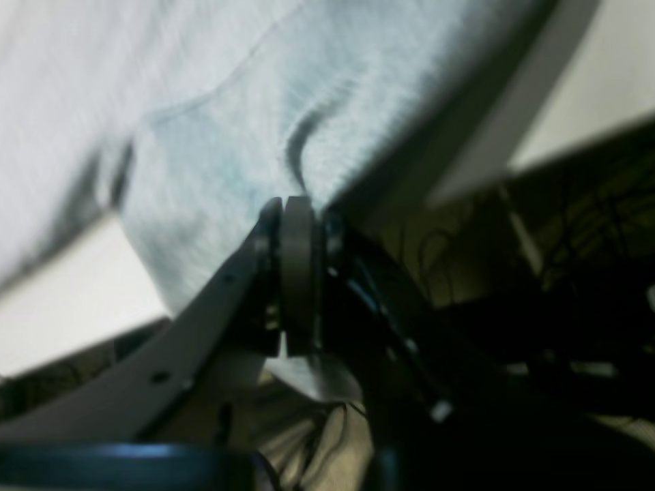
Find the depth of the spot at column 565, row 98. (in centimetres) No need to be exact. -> 11 centimetres.
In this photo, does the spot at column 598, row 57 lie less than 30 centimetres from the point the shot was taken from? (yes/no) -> Yes.
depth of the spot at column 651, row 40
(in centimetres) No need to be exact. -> 11 centimetres.
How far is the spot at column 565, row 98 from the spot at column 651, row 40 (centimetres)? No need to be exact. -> 3 centimetres.
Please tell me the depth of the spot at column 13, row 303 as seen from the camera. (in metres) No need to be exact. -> 0.26 metres.
